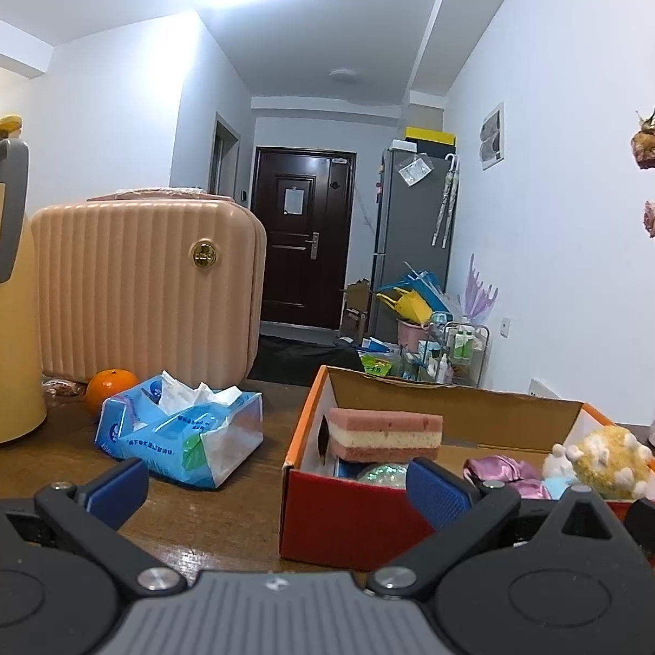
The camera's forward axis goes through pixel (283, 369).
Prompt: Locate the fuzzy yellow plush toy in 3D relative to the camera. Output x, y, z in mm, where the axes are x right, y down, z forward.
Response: (245, 73, 217)

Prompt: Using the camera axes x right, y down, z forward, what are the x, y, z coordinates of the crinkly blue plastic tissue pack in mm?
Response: (-81, 58, 316)

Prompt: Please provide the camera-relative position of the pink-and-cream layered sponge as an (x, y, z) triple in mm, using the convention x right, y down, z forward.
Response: (70, 48, 263)

